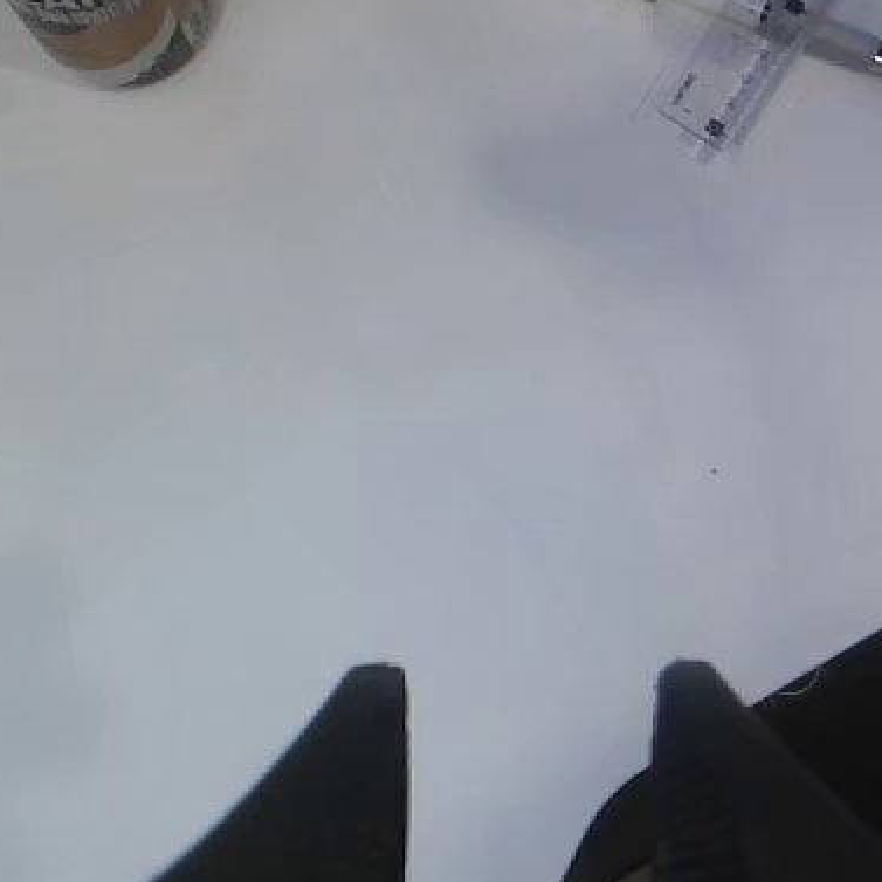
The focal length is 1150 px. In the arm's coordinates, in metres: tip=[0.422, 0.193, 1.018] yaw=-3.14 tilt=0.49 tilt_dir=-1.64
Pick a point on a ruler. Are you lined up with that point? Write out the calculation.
Ruler: pixel (712, 94)
Where the gripper would land: (487, 636)
Error right in the picture ~ 0.072 m
Error up in the picture ~ 0.180 m
Picture right, in the arm's axes = (cos(yaw), sin(yaw)) = (cos(-3.14), sin(-3.14)) = (-1.000, -0.002)
Picture up, in the arm's axes = (-sin(yaw), cos(yaw)) = (0.002, -1.000)
Move = error right * picture right + error up * picture up = 0.072 * (-1.000, -0.002) + 0.180 * (0.002, -1.000) = (-0.072, -0.180) m
Goal = tip + move = (0.422, 0.193) + (-0.072, -0.180) = (0.350, 0.013) m
Length of the move = sqrt((-0.072)**2 + (-0.180)**2) = 0.194 m
Lined up (within 0.02 m)? 0.194 >= 0.02, so no
